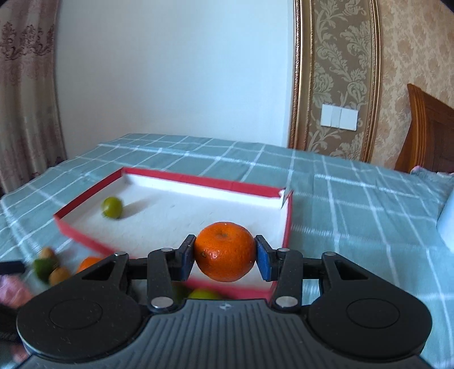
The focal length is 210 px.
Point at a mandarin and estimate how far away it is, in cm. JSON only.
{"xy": [225, 251], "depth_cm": 11.5}
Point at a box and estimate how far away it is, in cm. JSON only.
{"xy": [287, 227], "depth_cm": 24.9}
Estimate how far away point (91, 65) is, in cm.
76.9
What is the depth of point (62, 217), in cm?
25.2
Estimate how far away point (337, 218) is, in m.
0.307
